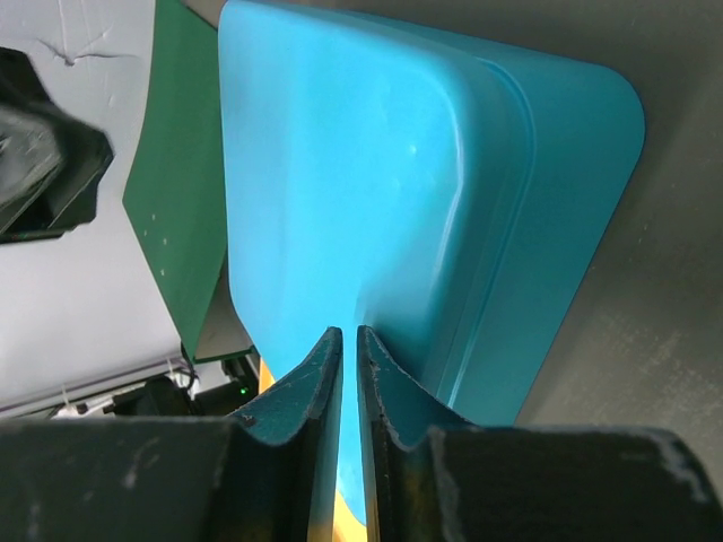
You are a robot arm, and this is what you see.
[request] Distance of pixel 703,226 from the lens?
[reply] 12.0 cm
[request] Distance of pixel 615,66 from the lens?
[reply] 13.0 cm
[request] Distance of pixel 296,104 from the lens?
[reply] 15.5 cm
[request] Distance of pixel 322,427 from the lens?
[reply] 8.3 cm
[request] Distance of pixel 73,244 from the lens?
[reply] 63.0 cm
